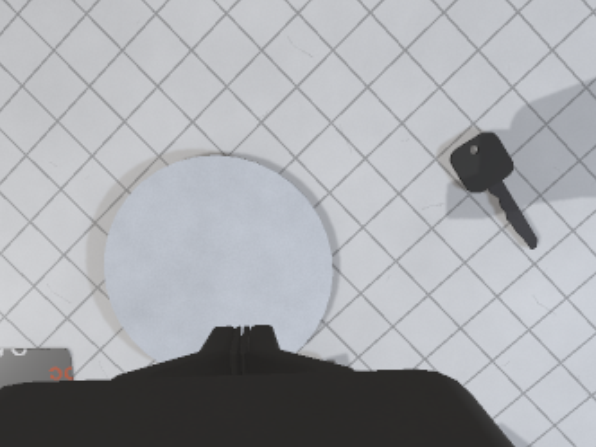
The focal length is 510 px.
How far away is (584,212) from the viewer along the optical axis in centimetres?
23.1

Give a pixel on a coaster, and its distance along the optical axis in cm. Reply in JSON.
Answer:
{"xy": [216, 257], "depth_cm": 22.9}

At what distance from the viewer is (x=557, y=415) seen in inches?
9.60

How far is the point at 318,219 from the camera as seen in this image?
227 millimetres

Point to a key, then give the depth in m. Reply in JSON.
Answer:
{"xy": [490, 178], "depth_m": 0.226}

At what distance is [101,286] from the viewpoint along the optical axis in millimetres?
235

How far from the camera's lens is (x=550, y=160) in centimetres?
22.7

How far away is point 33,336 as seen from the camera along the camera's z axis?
0.238m

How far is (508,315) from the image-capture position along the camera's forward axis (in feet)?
0.778
